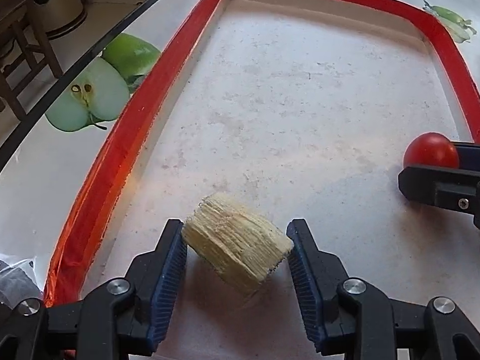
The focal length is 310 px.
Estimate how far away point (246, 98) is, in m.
0.186
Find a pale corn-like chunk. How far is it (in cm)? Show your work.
Pixel: (244, 245)
Endpoints: (211, 265), (256, 214)
Apparent span = sqrt((256 - 211)**2 + (265 - 214)**2) = 68 px
Actual span ~ 2.4 cm
Distance from the camera = focal length * actual span / apparent span = 310 * 2.4 / 68 = 10.9 cm
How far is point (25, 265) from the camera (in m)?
0.115
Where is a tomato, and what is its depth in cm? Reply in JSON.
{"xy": [430, 148], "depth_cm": 13.6}
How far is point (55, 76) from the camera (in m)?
1.354
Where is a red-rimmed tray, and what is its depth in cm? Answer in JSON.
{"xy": [85, 229], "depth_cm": 10.9}
